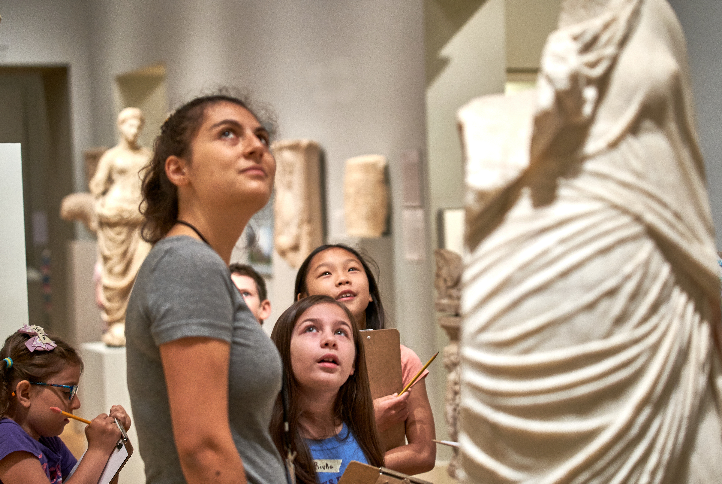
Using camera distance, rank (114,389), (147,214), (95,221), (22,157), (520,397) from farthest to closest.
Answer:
(95,221) → (114,389) → (22,157) → (147,214) → (520,397)

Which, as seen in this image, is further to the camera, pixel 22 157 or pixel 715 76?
pixel 715 76

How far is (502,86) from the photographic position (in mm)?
6070

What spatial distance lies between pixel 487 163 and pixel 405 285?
16.0ft

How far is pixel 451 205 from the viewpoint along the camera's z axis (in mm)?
6125

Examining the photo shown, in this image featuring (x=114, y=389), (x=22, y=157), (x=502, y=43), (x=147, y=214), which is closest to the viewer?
(x=147, y=214)

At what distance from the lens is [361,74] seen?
691 cm

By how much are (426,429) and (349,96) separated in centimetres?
491

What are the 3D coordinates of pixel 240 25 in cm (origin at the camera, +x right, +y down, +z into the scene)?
(-133, -241, 830)

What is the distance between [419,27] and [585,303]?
199 inches

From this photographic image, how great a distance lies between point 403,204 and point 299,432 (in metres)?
4.47

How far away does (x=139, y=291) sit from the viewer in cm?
159

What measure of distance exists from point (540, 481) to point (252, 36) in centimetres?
731

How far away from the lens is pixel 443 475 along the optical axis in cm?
558

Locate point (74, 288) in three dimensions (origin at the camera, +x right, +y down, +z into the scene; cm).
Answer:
(-370, 61, 964)

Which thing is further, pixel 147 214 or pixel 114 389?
pixel 114 389

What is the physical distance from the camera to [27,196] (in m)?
11.0

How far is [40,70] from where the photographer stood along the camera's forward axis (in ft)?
35.2

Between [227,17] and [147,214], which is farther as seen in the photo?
[227,17]

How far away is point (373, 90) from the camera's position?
679 centimetres

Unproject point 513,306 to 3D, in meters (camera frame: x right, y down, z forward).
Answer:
(0.33, 0.14, 1.60)

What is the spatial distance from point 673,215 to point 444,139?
178 inches

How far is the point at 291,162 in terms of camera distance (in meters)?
7.25
